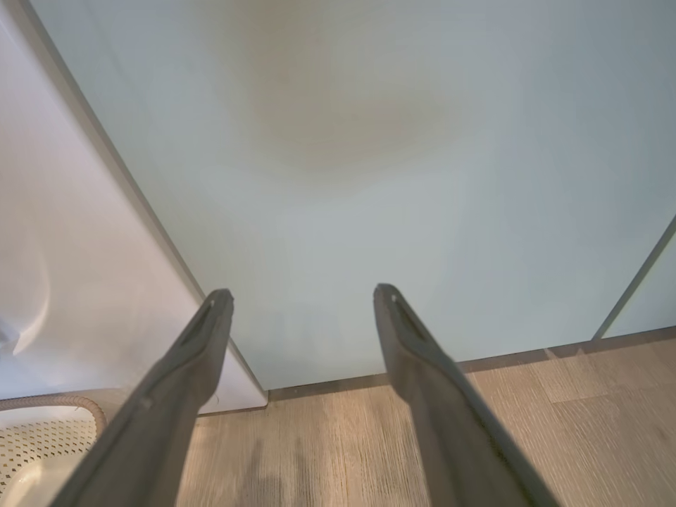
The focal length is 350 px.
deeper of the spot at x=70, y=115 and the spot at x=535, y=183: the spot at x=535, y=183
the spot at x=262, y=281-to-spot at x=84, y=392 depth gap: 104 millimetres
3D distance between the spot at x=84, y=392 and the spot at x=636, y=25: 600 millimetres
distance between the spot at x=262, y=281 and the spot at x=535, y=183: 221 millimetres
the spot at x=636, y=25 compared to the spot at x=655, y=102, nearer: the spot at x=636, y=25
